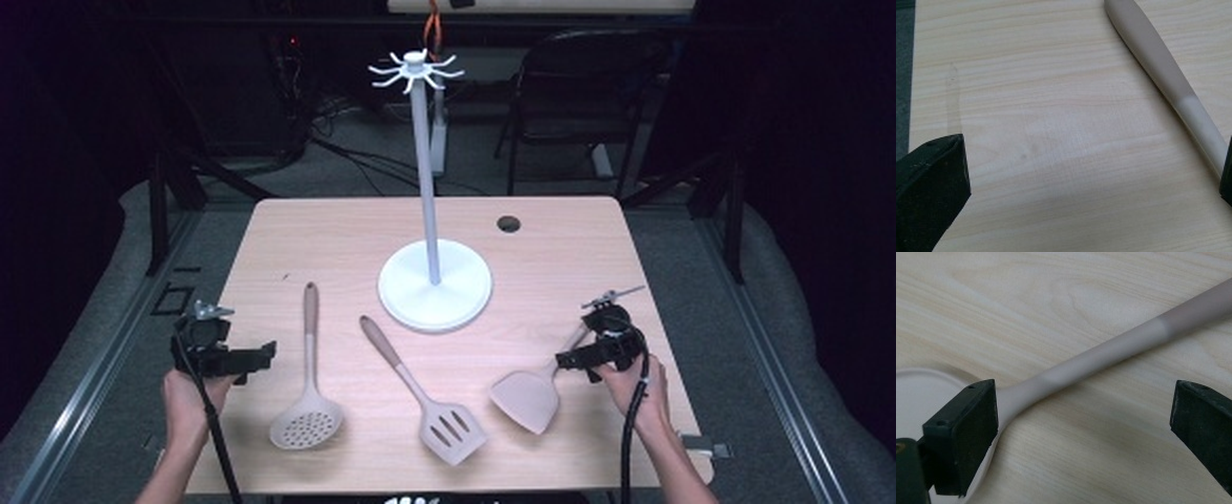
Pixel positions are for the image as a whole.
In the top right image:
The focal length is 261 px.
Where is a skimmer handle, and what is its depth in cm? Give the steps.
Location: (1170, 76)
Edge pixels: (1136, 57), (1161, 40)
Size in the image = sqrt((1161 - 1136)**2 + (57 - 40)**2) = 30 px
Real size ~ 2.1 cm
Depth = focal length * real size / size in the image = 261 * 2.1 / 30 = 18.3 cm
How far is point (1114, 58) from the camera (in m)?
0.201
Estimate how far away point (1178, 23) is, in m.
0.214
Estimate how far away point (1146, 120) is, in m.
0.182
